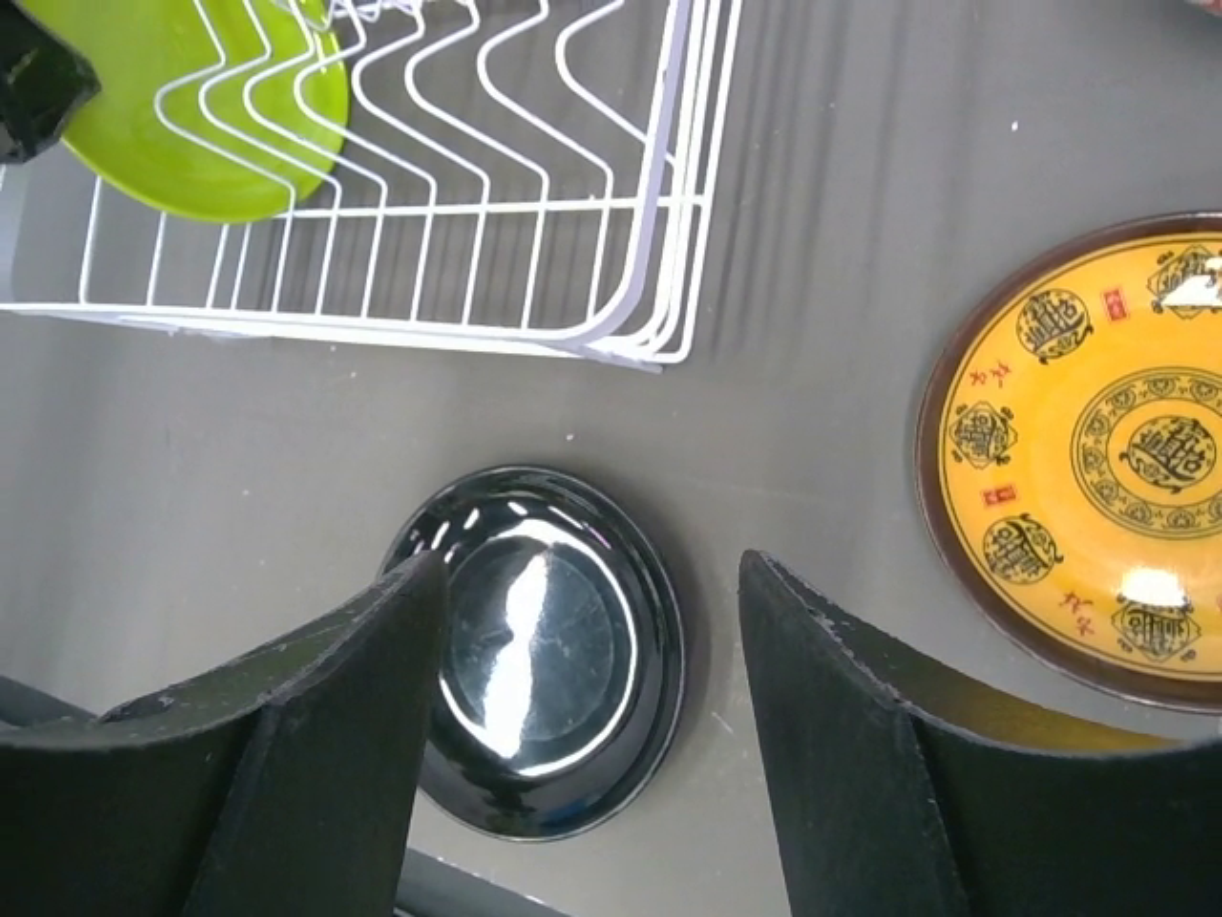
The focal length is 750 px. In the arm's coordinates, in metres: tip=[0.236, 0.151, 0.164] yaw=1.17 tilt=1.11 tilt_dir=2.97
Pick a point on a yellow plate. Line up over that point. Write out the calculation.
Yellow plate: pixel (1072, 428)
Where the gripper would land: (760, 584)
Gap right in the image: about 0.108 m
Gap up in the image: about 0.050 m
Image right, in the arm's axes = (cos(yaw), sin(yaw)) = (cos(1.17), sin(1.17)) = (0.390, 0.921)
Image up, in the arm's axes = (-sin(yaw), cos(yaw)) = (-0.921, 0.390)
Move = gap right * image right + gap up * image up = 0.108 * (0.390, 0.921) + 0.050 * (-0.921, 0.390) = (-0.004, 0.119) m
Goal = tip + move = (0.236, 0.151) + (-0.004, 0.119) = (0.232, 0.270) m
Distance to move = sqrt((-0.004)^2 + 0.119^2) = 0.119 m
Already lined up (within 0.02 m)? 0.119 >= 0.02, so no
